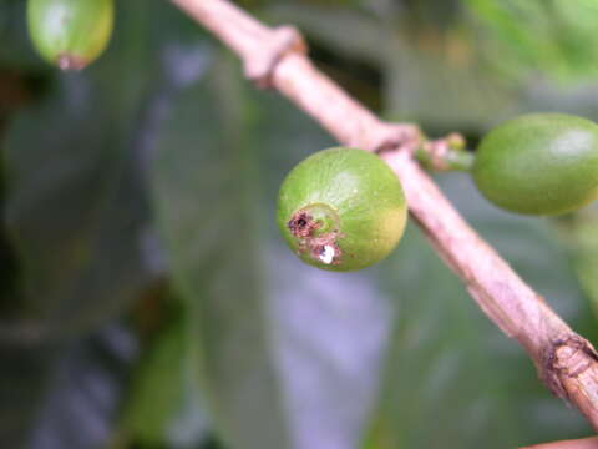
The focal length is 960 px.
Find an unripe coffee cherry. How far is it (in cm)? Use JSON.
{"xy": [341, 210], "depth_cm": 8.9}
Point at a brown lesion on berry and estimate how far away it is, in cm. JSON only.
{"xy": [313, 241], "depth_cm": 8.8}
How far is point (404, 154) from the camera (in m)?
0.11
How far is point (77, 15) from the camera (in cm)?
11.5
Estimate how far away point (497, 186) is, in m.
0.10
